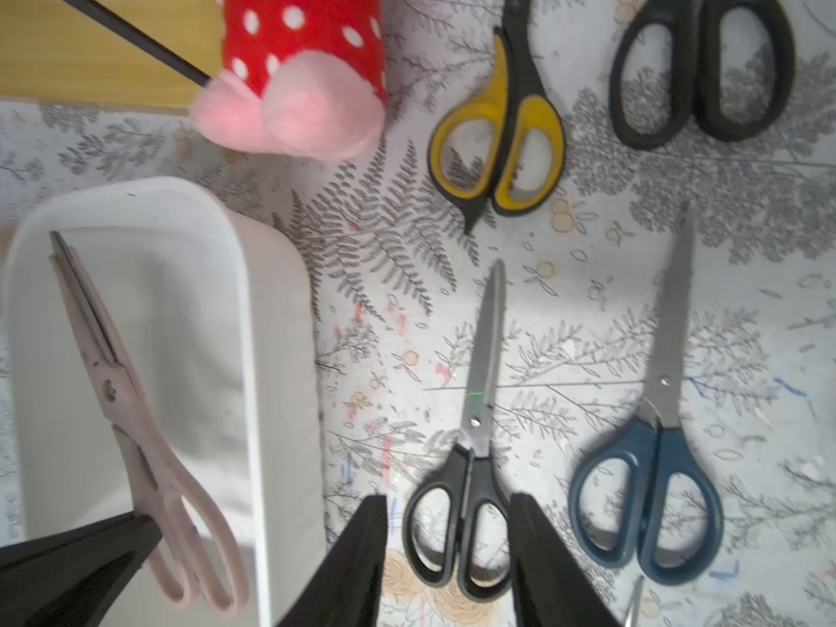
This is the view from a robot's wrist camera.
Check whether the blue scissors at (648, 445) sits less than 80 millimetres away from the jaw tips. no
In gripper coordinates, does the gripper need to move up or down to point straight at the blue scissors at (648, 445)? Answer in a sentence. In the tool frame, pointing straight at the blue scissors at (648, 445) requires the gripper to move down.
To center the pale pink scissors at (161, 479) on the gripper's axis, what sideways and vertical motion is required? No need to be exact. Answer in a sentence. To line the gripper up with the pale pink scissors at (161, 479) in its own frame, it should move 15 centimetres to the left and 6 centimetres down.
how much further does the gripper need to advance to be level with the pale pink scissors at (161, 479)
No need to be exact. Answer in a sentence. Along the tool axis, the pale pink scissors at (161, 479) sits beyond the tool tip by 6 centimetres.
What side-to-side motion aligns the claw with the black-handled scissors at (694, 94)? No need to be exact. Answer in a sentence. To be in line with the black-handled scissors at (694, 94), the fingertips should slide 11 centimetres to the right.
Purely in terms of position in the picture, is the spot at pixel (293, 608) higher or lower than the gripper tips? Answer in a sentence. The spot at pixel (293, 608) is lower in the picture.
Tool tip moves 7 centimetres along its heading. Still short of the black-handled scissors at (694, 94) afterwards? yes
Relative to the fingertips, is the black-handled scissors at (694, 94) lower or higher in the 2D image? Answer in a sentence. In the 2D image, the black-handled scissors at (694, 94) appears higher than the fingertips.
